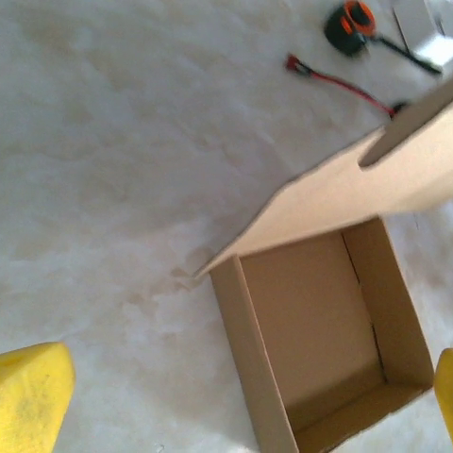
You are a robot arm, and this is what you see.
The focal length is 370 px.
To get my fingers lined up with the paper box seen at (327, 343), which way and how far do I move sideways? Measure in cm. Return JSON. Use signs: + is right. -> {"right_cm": 6.6}
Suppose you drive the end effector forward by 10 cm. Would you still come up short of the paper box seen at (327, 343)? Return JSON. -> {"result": true}
